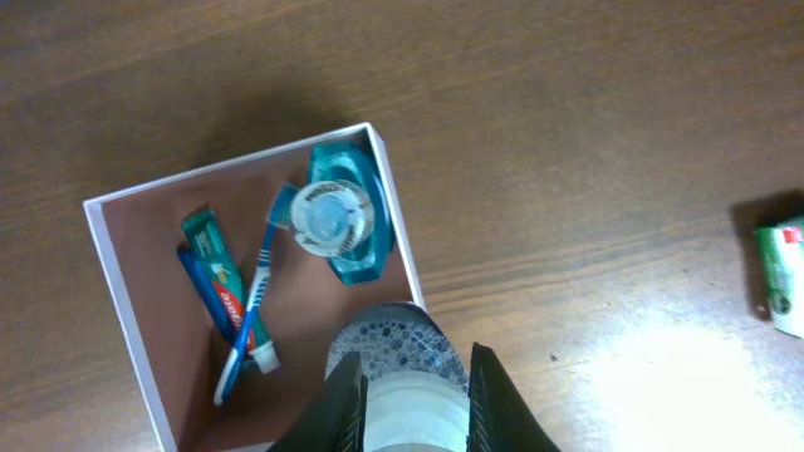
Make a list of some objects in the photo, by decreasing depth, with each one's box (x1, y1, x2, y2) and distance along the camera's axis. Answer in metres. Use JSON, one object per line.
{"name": "green toothpaste tube", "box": [182, 207, 269, 352], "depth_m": 0.338}
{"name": "dark blue pen", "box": [177, 247, 237, 344], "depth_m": 0.337}
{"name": "white box", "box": [84, 123, 423, 451], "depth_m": 0.304}
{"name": "green toothpaste tube", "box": [756, 217, 804, 338], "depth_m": 0.299}

